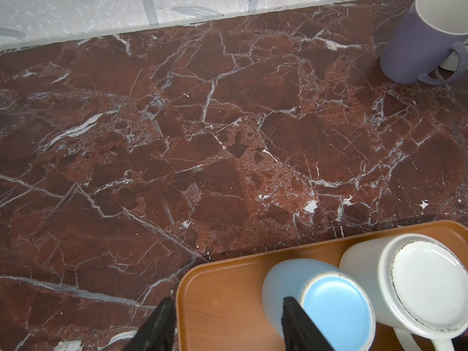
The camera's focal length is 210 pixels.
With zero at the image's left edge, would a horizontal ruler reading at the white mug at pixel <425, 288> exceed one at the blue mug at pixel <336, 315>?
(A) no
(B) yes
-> (B) yes
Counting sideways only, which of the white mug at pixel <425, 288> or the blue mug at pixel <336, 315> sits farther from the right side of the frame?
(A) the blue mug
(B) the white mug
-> (A) the blue mug
